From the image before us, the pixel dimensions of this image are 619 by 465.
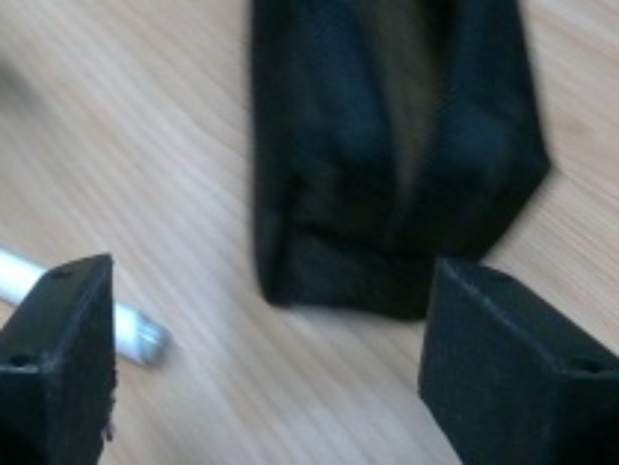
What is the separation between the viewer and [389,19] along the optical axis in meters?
0.285

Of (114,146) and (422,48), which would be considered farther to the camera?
(422,48)

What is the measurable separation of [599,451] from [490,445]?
1.4cm

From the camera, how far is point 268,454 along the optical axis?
15.7 cm

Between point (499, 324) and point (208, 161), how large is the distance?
0.491 ft

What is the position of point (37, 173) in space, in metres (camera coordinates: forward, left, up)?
(0.204, 0.090, 0.020)

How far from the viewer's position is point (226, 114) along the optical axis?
9.24 inches

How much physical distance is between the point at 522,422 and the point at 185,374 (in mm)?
107

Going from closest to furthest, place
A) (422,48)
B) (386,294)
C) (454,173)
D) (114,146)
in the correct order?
1. (454,173)
2. (386,294)
3. (114,146)
4. (422,48)

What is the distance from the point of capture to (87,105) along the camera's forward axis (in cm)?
22.8

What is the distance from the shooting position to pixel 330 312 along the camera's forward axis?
0.187 metres

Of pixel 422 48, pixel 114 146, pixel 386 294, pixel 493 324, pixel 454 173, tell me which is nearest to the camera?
pixel 493 324

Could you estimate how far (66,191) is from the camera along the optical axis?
0.201 metres

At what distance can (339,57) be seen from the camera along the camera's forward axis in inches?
5.79

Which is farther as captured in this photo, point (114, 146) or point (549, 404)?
point (114, 146)

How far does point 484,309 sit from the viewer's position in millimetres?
89

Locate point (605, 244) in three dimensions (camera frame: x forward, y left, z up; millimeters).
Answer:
(220, -92, -4)

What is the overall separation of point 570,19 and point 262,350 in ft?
0.705

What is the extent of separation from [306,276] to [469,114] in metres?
0.056

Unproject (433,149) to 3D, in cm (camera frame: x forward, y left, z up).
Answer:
(14.4, -2.6, 1.7)

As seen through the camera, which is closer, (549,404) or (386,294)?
(549,404)

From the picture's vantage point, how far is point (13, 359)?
0.066 metres

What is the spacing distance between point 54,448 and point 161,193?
0.146 meters
